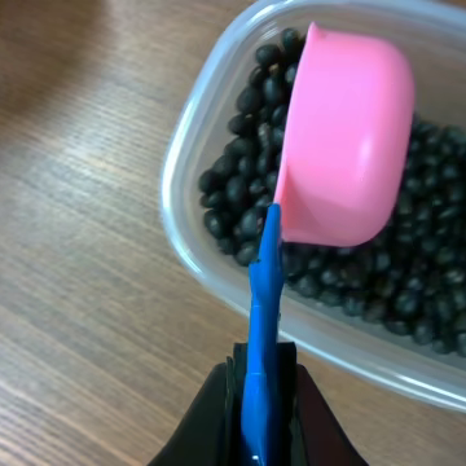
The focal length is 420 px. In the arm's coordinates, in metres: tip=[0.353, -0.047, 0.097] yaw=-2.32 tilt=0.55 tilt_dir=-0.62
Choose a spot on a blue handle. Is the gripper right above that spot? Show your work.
Blue handle: pixel (259, 403)
Where the gripper would land: (261, 386)
Offset right in the picture ≈ 0.002 m
Offset up in the picture ≈ 0.002 m
Picture right, in the arm's axes = (cos(yaw), sin(yaw)) = (cos(-2.32), sin(-2.32)) = (-0.681, -0.732)
Picture up, in the arm's axes = (-sin(yaw), cos(yaw)) = (0.732, -0.681)
Move = offset right × picture right + offset up × picture up = 0.002 × (-0.681, -0.732) + 0.002 × (0.732, -0.681) = (0.000, -0.003) m
New position = tip + move = (0.353, -0.047) + (0.000, -0.003) = (0.353, -0.050) m
Distance to move = √(0.000² + (-0.003)²) = 0.003 m
Lined up (within 0.02 m)? 0.003 < 0.02, so yes
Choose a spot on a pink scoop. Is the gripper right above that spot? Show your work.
Pink scoop: pixel (351, 104)
Where the gripper would land: (261, 386)
Offset right in the picture ≈ 0.025 m
Offset up in the picture ≈ 0.075 m
Picture right, in the arm's axes = (cos(yaw), sin(yaw)) = (cos(-2.32), sin(-2.32)) = (-0.681, -0.732)
Picture up, in the arm's axes = (-sin(yaw), cos(yaw)) = (0.732, -0.681)
Move = offset right × picture right + offset up × picture up = 0.025 × (-0.681, -0.732) + 0.075 × (0.732, -0.681) = (0.038, -0.069) m
New position = tip + move = (0.353, -0.047) + (0.038, -0.069) = (0.391, -0.116) m
Distance to move = √(0.038² + (-0.069)²) = 0.079 m
Lined up (within 0.02 m)? 0.079 ≥ 0.02, so no
